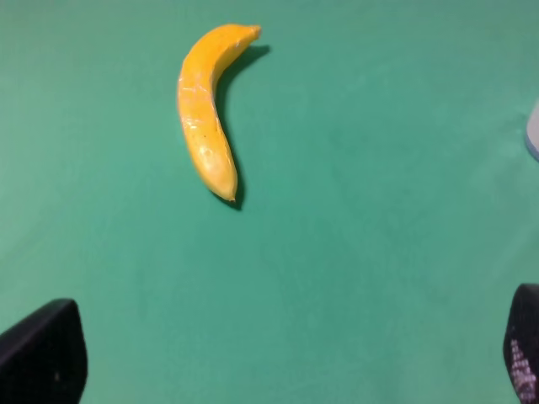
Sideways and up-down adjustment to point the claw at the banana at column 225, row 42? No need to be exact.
4 centimetres to the left / 3 centimetres up
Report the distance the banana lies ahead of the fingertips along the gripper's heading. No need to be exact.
36 centimetres
